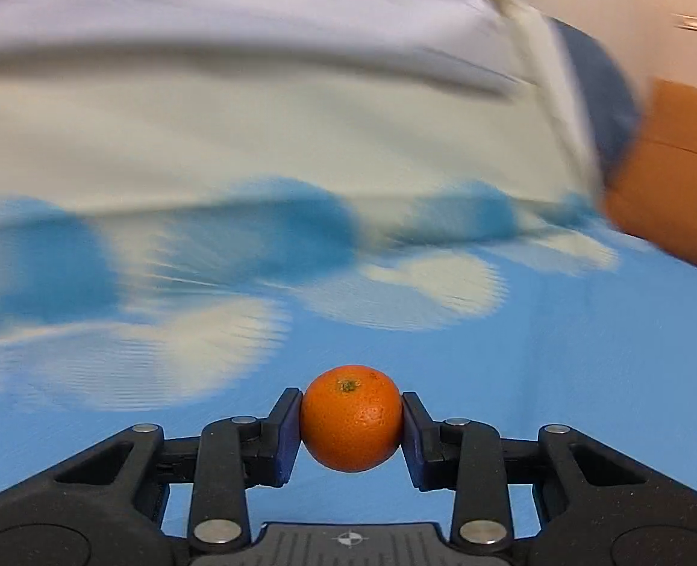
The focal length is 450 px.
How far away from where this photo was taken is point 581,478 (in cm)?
6.6

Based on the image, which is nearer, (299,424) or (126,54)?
(299,424)

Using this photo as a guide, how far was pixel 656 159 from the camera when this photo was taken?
0.730 metres

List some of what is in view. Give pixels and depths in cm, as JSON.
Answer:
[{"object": "bare round orange mandarin", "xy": [351, 419], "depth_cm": 12.0}]

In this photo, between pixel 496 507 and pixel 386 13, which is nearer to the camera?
pixel 496 507

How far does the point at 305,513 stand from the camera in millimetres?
249

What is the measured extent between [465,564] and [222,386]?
33.0cm

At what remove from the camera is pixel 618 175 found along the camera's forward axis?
813 mm

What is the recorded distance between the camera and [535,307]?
47.9 centimetres

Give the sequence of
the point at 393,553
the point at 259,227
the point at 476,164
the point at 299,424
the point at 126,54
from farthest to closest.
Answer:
the point at 476,164, the point at 259,227, the point at 126,54, the point at 299,424, the point at 393,553

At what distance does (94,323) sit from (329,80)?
0.390 meters

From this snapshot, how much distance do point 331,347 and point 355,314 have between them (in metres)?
0.065

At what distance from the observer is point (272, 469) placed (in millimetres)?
92

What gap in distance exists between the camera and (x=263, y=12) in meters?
0.446

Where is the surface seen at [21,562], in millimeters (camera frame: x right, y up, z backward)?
(-44, -37, -40)

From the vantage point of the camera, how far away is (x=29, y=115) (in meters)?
0.359

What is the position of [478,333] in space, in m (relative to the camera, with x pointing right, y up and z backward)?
(0.129, -0.050, -0.435)

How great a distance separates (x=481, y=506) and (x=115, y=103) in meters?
0.489
